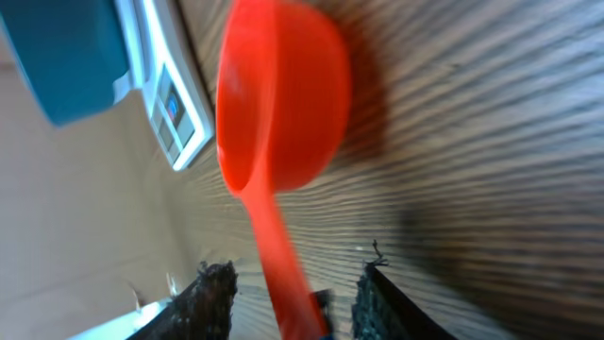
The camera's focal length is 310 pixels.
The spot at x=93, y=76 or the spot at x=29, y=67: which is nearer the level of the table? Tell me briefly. It's the spot at x=93, y=76.
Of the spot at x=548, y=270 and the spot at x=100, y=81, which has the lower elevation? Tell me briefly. The spot at x=548, y=270 is lower.
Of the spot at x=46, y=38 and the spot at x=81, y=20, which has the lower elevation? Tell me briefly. The spot at x=81, y=20 is lower.
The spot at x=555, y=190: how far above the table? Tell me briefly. Its height is 0.0 centimetres.
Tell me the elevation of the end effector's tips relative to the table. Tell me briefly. I'd estimate 3.4 centimetres.
